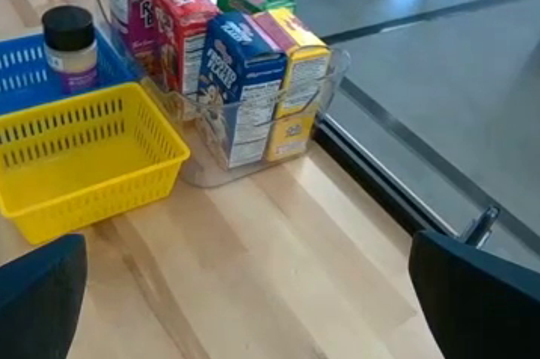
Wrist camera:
Question: For the fingers to point straight at the jar near (x=68, y=20), how much horizontal and vertical travel is needed?
Answer: left by 136 mm and up by 34 mm

Question: Quick one: fingertip distance to the yellow tray near (x=85, y=154)?
Answer: 385 mm

Question: How far in the gripper's pointing direction does the jar near (x=68, y=20) lie beyond the fingertips?
Answer: 349 mm

